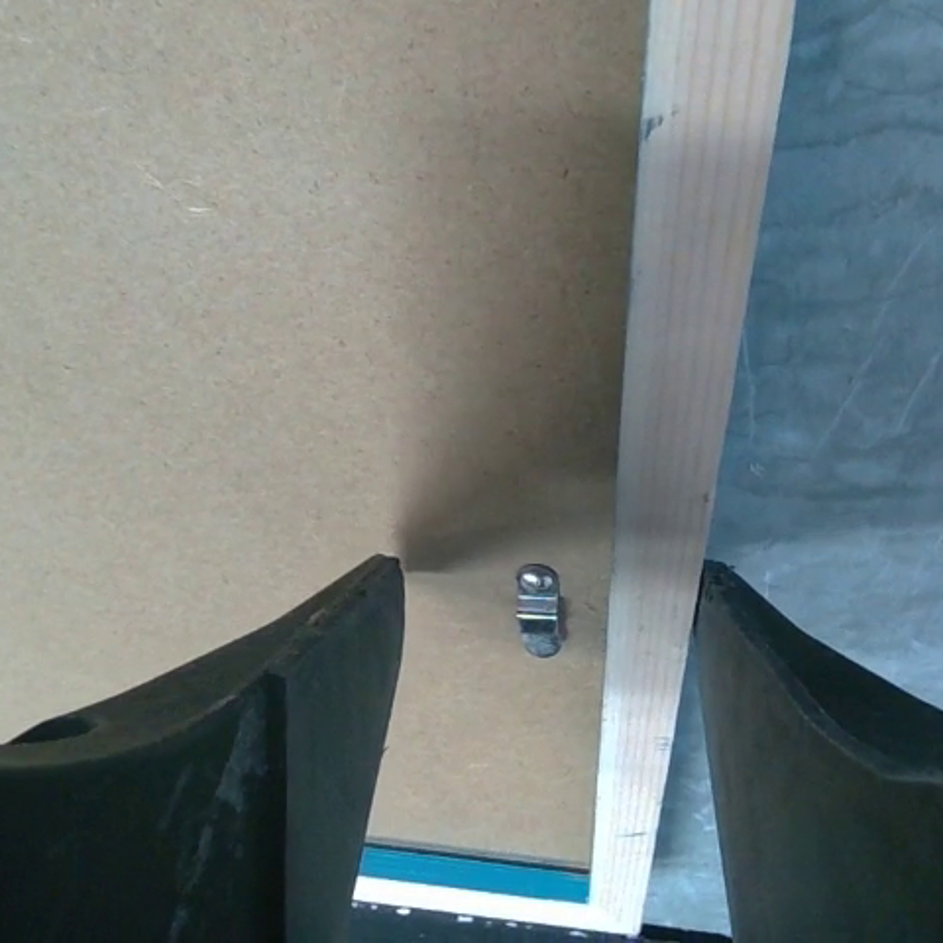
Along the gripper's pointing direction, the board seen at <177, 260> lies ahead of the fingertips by 27 mm.
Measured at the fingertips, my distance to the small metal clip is 18 mm.
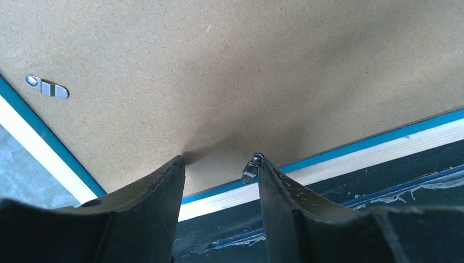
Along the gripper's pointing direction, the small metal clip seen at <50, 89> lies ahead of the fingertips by 33 mm.
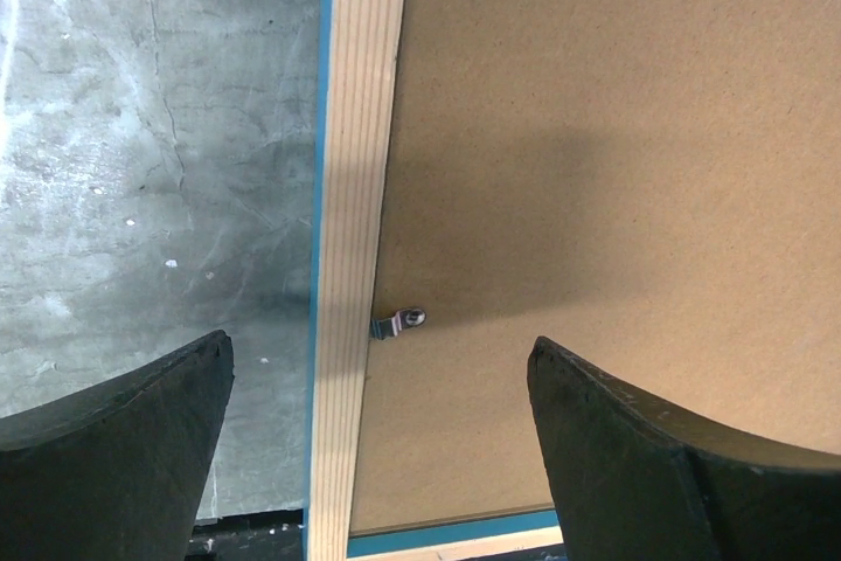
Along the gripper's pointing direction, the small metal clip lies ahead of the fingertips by 14 mm.
